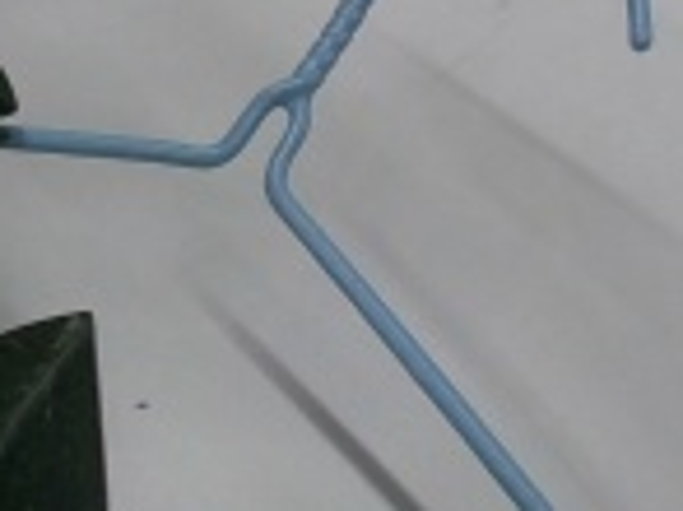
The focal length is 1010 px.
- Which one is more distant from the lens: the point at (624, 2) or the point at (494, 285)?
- the point at (624, 2)
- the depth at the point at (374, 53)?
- about 28.3 cm
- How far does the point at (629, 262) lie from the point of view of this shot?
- about 23.5 cm
